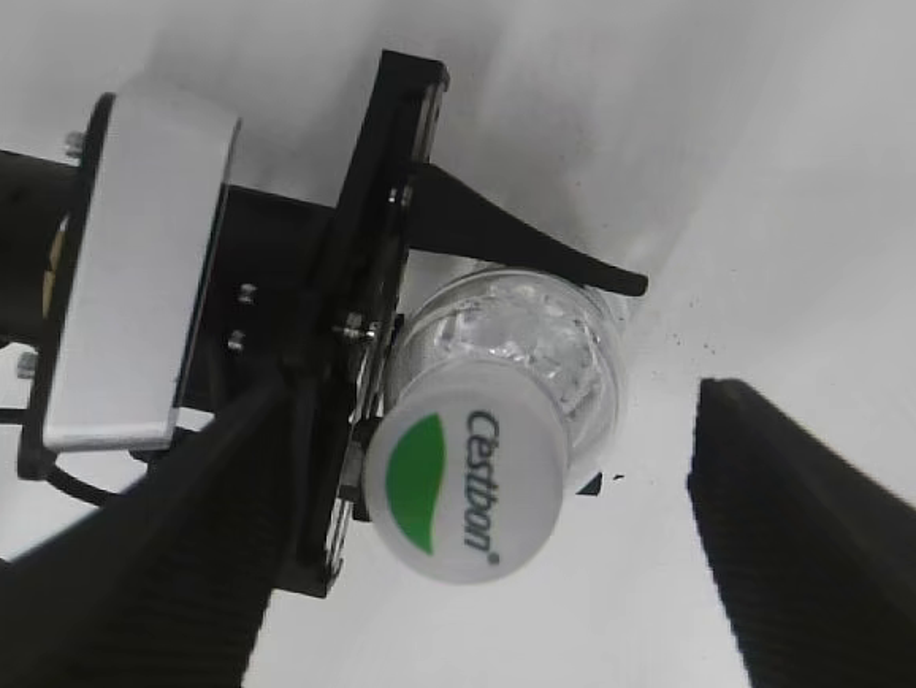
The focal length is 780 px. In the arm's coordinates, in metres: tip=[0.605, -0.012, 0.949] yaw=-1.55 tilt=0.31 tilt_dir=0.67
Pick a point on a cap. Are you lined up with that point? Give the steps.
Cap: pixel (465, 484)
Spot straight below the gripper: (495, 441)
Gap right in the picture ≈ -0.003 m
Gap up in the picture ≈ -0.003 m
Picture right, in the arm's axes = (cos(yaw), sin(yaw)) = (cos(-1.55), sin(-1.55)) = (0.021, -1.000)
Picture up, in the arm's axes = (-sin(yaw), cos(yaw)) = (1.000, 0.021)
Move = gap right × picture right + gap up × picture up = -0.003 × (0.021, -1.000) + (-0.003) × (1.000, 0.021) = (-0.003, 0.003) m
Target = tip + move = (0.605, -0.012) + (-0.003, 0.003) = (0.602, -0.009) m
Distance to move = √((-0.003)² + 0.003²) = 0.004 m
Lined up (within 0.02 m)? 0.004 < 0.02, so yes
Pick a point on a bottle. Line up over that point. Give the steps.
Bottle: pixel (523, 347)
Spot straight below the gripper: (495, 441)
Gap right in the picture ≈ -0.005 m, ignoring height (the point only appears right of the landing spot because of the viewpoint)
Gap up in the picture ≈ -0.005 m, ignoring height (the point only appears above the landing spot because of the viewpoint)
Picture right, in the arm's axes = (cos(yaw), sin(yaw)) = (cos(-1.55), sin(-1.55)) = (0.021, -1.000)
Picture up, in the arm's axes = (-sin(yaw), cos(yaw)) = (1.000, 0.021)
Move = gap right × picture right + gap up × picture up = -0.005 × (0.021, -1.000) + (-0.005) × (1.000, 0.021) = (-0.005, 0.005) m
Target = tip + move = (0.605, -0.012) + (-0.005, 0.005) = (0.600, -0.007) m
Distance to move = √((-0.005)² + 0.005²) = 0.007 m
Already lined up (within 0.02 m)? 0.007 < 0.02, so yes
